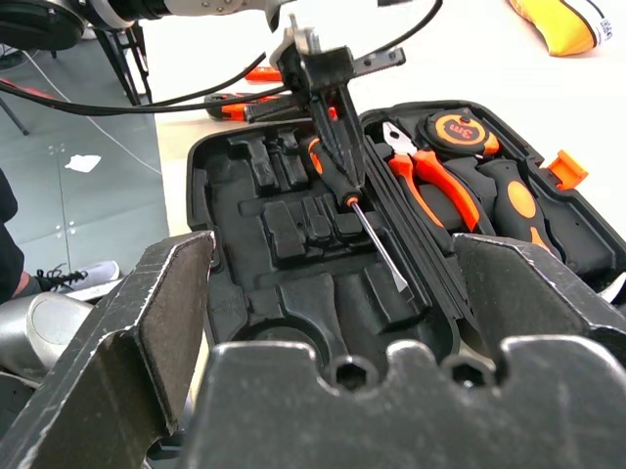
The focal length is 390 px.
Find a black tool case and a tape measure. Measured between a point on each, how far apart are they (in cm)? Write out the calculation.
Black tool case: at (298, 274), depth ≈ 26.8 cm
Tape measure: at (455, 131), depth ≈ 34.5 cm
Gap in the image plane ≈ 18.1 cm
Depth gap = 34.5 - 26.8 = 7.7 cm
Straight-line distance = √(gap in the image plane² + depth gap²) = √(18.1² + 7.7²) = 19.7 cm
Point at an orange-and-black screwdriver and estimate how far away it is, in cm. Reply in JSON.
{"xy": [346, 194], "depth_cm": 29.1}
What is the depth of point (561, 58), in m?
0.51
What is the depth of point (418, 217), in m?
0.28
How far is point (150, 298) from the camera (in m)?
0.06
